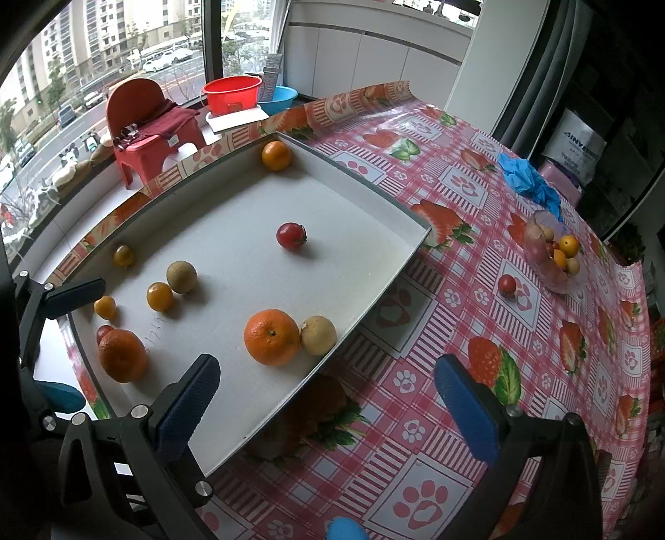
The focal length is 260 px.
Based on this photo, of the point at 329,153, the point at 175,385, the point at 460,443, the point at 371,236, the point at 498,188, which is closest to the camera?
the point at 175,385

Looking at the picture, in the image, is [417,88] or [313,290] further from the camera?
[417,88]

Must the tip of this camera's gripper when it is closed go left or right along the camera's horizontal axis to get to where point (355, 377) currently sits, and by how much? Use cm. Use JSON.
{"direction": "right", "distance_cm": 2.1}

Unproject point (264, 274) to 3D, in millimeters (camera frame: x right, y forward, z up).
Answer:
(-51, 209, 8)

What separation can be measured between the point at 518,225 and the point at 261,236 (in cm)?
36.2

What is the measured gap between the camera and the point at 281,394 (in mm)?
167

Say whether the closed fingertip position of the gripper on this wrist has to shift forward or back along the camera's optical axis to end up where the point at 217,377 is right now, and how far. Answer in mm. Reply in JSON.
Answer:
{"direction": "back", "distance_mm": 23}

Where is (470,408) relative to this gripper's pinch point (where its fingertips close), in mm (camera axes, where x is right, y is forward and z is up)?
(50, -57, -8)

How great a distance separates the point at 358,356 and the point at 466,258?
0.542 ft

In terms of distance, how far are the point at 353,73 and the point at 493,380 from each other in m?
1.658

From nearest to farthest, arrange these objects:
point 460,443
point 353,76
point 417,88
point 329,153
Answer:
point 460,443
point 329,153
point 417,88
point 353,76

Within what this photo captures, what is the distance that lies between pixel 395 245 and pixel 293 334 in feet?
0.452

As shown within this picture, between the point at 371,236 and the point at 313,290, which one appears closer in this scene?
the point at 313,290

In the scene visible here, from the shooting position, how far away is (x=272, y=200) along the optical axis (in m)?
0.250

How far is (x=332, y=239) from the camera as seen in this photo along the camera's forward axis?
23.5 cm

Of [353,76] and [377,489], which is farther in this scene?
[353,76]

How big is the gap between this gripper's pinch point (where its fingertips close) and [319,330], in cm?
4.0

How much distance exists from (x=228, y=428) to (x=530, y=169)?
0.617m

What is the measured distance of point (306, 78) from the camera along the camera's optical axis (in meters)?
1.321

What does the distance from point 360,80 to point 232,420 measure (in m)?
1.684

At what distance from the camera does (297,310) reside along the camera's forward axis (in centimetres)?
19.8

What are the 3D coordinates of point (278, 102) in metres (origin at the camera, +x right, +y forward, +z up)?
(-0.298, 1.279, 1.132)

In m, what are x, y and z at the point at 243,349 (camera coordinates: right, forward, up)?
(-0.061, 0.178, -0.048)

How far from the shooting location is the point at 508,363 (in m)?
0.196

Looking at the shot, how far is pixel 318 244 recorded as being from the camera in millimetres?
230

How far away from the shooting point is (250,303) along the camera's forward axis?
19.5 centimetres

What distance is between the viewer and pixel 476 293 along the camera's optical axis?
23.1 centimetres
